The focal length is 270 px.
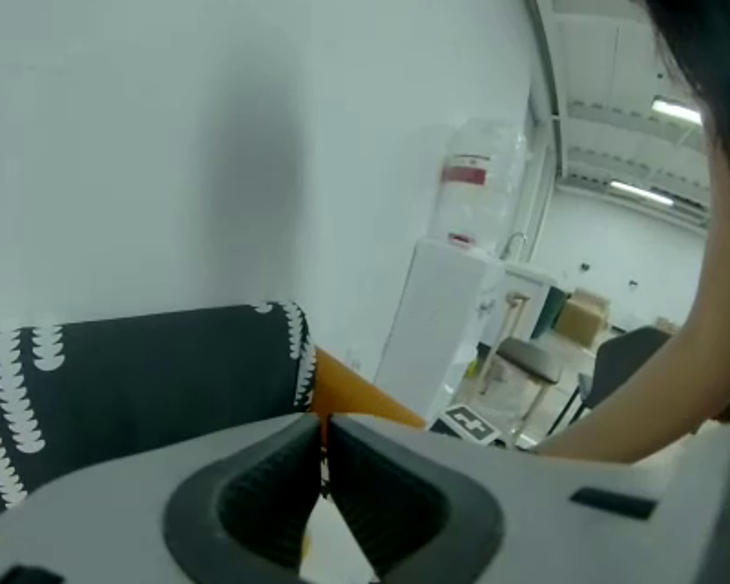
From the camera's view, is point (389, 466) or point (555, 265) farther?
point (555, 265)

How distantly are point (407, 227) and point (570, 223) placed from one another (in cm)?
583.4

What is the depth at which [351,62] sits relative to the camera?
54.2cm

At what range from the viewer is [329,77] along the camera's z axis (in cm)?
51.6

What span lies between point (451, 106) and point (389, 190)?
20.57 inches

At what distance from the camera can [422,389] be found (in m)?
1.129

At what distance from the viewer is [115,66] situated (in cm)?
22.2

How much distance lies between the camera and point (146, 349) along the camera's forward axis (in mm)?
370

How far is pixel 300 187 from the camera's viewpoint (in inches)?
22.52

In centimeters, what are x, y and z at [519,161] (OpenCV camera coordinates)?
(60.5, -48.8, 95.2)

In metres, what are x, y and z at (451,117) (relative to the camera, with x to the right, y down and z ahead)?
(0.369, -0.693, 0.991)

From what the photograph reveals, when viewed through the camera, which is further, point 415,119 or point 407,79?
point 415,119

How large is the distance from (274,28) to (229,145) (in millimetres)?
256

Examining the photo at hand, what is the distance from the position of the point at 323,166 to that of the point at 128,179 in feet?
1.362

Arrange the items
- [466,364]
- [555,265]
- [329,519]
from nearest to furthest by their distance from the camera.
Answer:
[329,519], [466,364], [555,265]

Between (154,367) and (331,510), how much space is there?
15.58 inches

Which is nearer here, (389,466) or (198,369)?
(389,466)

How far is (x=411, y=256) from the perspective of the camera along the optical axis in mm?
1088

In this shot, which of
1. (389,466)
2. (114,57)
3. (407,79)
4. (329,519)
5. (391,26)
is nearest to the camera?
(389,466)

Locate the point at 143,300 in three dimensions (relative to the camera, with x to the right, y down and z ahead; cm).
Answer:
(-38.5, 1.9, 38.8)

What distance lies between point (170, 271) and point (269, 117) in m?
0.349

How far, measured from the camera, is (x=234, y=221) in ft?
1.576

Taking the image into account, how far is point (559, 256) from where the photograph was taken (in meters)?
5.187
